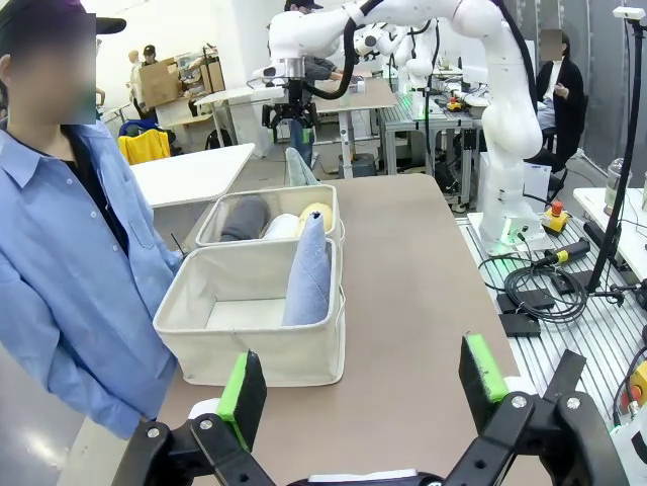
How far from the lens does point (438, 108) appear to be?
2.565 meters

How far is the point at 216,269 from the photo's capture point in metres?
0.703

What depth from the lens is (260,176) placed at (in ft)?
12.148

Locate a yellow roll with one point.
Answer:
(324, 210)

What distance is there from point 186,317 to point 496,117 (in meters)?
0.859

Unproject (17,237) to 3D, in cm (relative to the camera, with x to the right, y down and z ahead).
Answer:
(-42.8, -1.4, 38.7)

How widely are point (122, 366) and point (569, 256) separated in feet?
3.704

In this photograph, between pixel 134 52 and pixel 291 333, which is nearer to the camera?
pixel 291 333

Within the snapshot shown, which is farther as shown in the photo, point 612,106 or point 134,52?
point 134,52

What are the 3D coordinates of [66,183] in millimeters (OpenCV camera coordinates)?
(-397, -99, 464)

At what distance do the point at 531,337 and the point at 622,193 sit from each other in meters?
0.380

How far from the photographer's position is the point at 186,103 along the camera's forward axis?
3.854 meters

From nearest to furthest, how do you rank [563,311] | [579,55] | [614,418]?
[614,418]
[563,311]
[579,55]

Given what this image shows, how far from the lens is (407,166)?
317.8 cm

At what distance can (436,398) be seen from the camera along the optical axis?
0.510 metres

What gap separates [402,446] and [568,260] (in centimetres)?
78.0

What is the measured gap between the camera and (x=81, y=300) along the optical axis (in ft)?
1.572

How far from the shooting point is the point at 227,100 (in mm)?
3653
